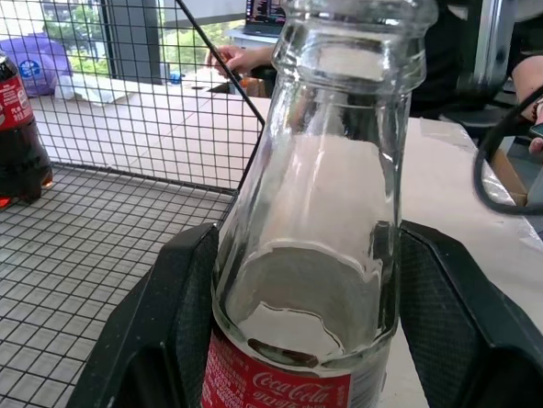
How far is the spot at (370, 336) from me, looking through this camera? About 7.9 centimeters
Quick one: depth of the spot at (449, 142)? About 47.0 centimeters
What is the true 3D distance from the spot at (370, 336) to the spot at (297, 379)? About 1.8 centimeters
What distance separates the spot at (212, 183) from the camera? About 34.8 centimeters
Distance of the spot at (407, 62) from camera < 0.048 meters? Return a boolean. False
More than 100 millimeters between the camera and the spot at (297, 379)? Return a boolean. False
